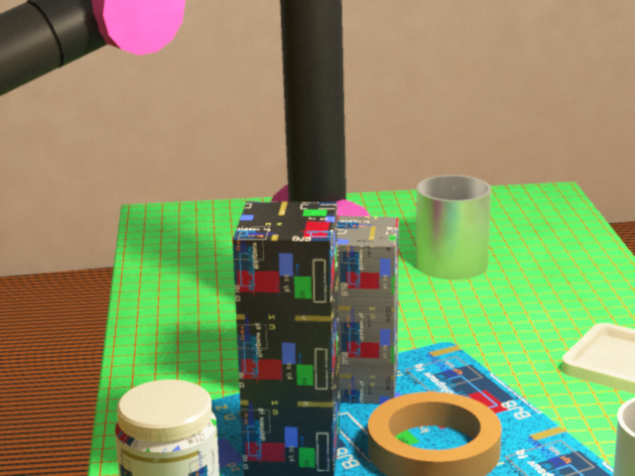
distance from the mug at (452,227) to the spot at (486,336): 147 millimeters
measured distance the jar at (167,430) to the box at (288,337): 126 millimeters
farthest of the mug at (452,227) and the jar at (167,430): the mug
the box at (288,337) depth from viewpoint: 989 millimeters
